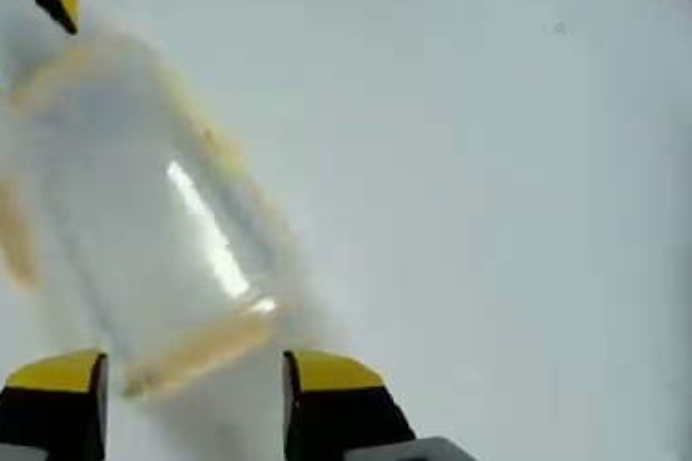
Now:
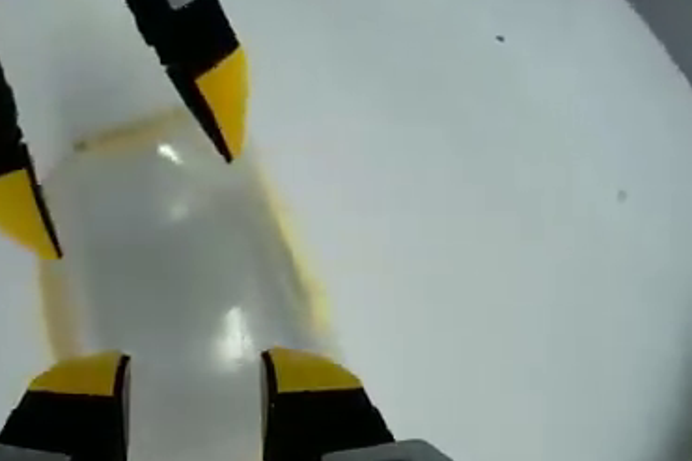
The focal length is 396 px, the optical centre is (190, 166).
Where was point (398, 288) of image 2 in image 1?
[331, 148]
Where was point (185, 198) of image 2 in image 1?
[121, 126]
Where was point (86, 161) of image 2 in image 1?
[37, 124]
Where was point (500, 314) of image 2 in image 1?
[452, 152]
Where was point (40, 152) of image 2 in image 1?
out of view
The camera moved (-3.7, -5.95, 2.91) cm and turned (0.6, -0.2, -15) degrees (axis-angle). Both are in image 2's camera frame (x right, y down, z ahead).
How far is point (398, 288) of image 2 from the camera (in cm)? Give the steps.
In image 1: (331, 148)
Lens distortion: too large to triangulate
Depth ≈ 21.0 cm
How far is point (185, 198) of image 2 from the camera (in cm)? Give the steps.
In image 1: (121, 126)
Lens distortion: small
Corrected for the turn = (121, 126) rotated by (-0.6, 0.2, 15) degrees = (135, 114)
Shift in y = 114 - 198 = -84 px
Pixels from centre = 114 - 166 = -52 px
Depth = (focal length * move down - pixels from centre * move ahead) / shift = (396 * (-5.95) - (-52) * 2.91) / (-84) = (-2356.2 - (-151.32)) / (-84) = -2204.88 / (-84) = 26.2 cm
